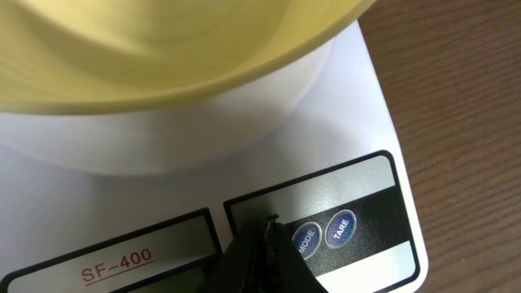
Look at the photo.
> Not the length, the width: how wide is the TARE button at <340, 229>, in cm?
1.5 centimeters
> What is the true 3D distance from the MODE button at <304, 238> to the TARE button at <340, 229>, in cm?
1.5 centimeters
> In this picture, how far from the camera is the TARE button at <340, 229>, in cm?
10.1 centimeters
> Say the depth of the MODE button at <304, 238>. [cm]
9.9 centimeters
